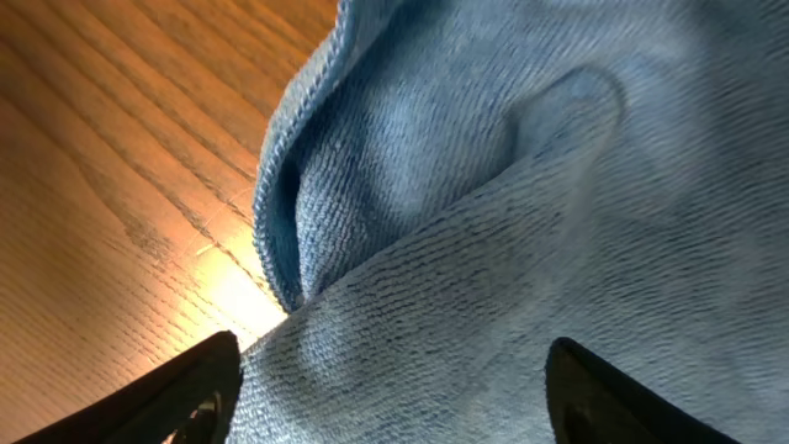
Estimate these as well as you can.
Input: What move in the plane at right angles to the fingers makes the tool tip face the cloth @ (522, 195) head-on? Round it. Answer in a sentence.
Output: That's 4 cm right and 3 cm up.
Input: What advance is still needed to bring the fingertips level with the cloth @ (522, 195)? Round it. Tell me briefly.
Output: 3 cm.
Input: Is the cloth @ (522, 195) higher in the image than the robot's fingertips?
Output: Yes.
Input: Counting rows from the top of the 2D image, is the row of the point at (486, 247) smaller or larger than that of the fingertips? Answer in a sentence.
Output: The row number is smaller for the point at (486, 247).
